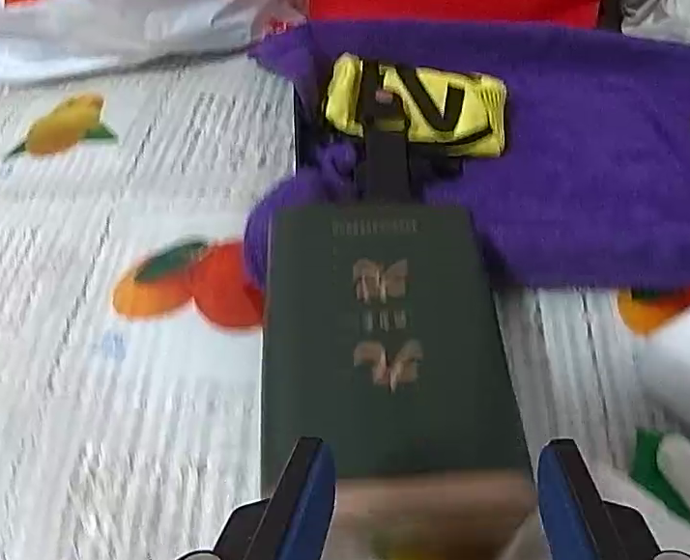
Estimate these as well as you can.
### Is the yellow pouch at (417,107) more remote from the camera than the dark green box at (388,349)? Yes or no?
Yes

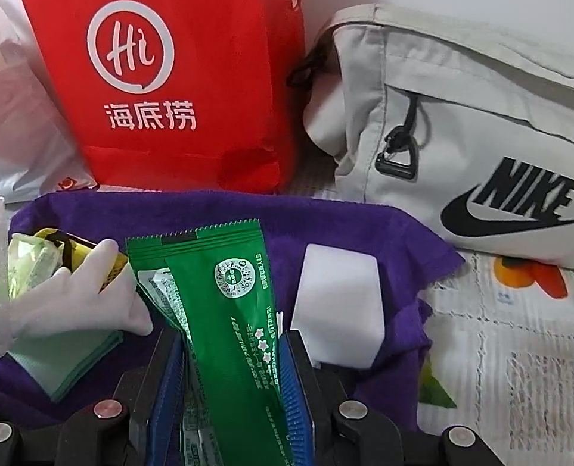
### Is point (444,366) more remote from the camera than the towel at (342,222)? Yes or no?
No

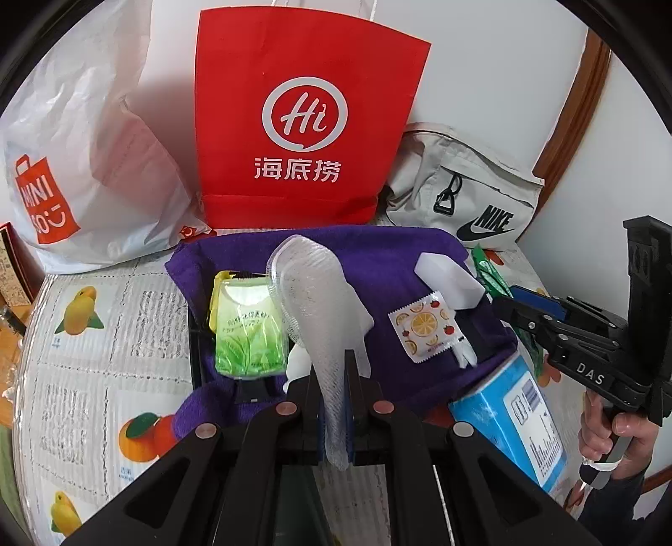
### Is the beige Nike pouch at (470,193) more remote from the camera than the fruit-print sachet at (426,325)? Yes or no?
Yes

